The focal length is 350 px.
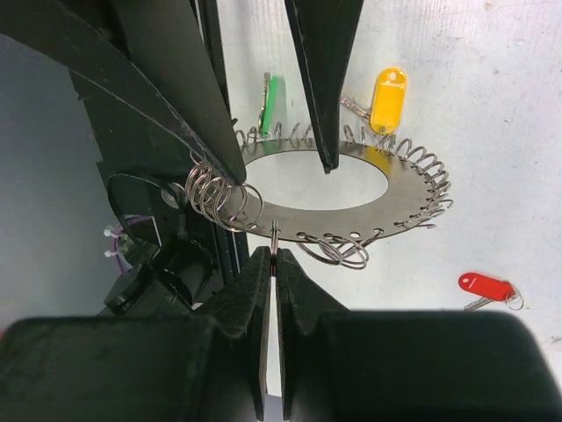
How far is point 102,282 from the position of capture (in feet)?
1.56

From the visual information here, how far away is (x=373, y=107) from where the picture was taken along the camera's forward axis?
269mm

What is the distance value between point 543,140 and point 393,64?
0.13 meters

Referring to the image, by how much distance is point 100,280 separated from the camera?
1.552 feet

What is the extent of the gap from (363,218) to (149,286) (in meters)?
0.19

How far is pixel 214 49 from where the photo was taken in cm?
28.4

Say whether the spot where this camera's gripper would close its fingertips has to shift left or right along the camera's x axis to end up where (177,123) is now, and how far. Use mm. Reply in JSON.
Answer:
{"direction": "left", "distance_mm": 28}

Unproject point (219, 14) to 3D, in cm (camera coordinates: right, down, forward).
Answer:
(-4.7, -15.3, 26.9)

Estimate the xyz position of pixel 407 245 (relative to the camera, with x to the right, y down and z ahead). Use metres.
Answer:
(0.123, 0.034, 0.329)

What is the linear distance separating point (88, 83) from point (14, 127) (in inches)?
4.90

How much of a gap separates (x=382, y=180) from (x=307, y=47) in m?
0.23

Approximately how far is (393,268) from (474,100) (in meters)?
0.17

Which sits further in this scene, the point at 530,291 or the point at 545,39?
the point at 530,291

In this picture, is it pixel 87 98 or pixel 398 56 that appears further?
pixel 87 98

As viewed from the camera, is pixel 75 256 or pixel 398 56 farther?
pixel 75 256

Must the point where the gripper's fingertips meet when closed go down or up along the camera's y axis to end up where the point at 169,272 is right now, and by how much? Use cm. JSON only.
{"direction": "down", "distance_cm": 4.1}

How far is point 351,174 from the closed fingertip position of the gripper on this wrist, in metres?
0.18

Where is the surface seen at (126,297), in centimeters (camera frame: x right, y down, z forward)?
(-12.0, 6.9, 26.9)

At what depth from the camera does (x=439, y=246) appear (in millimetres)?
321

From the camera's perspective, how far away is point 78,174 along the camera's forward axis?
0.39 metres

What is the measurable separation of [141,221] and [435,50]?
33.6cm

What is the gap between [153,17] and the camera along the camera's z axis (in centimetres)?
9.0

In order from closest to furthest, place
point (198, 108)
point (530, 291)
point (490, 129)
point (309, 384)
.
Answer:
point (309, 384) → point (198, 108) → point (490, 129) → point (530, 291)

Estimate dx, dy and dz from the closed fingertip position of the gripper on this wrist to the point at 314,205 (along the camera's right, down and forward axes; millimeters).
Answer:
(37, -23, 183)

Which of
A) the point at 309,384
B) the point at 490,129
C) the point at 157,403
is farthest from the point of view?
the point at 490,129

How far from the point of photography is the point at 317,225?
15.0cm

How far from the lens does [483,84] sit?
0.815 ft
